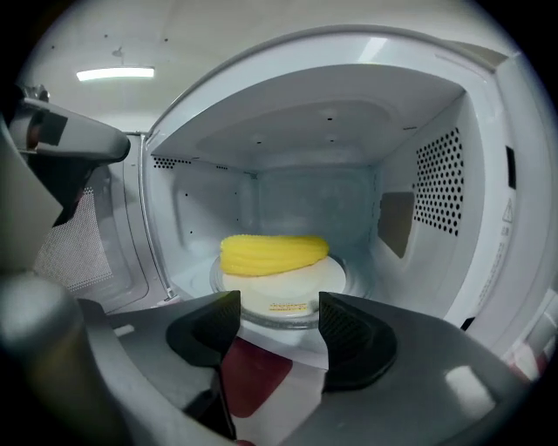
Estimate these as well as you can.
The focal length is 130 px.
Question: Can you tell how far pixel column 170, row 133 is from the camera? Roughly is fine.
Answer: Approximately 9 centimeters.

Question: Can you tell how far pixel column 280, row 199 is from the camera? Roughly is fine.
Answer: Approximately 32 centimeters.

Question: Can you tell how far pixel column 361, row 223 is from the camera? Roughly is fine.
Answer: Approximately 25 centimeters.

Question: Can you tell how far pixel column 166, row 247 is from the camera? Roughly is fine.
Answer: Approximately 15 centimeters.

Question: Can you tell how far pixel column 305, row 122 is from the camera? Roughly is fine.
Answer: Approximately 9 centimeters.

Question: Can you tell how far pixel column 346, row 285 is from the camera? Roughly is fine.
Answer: Approximately 15 centimeters.

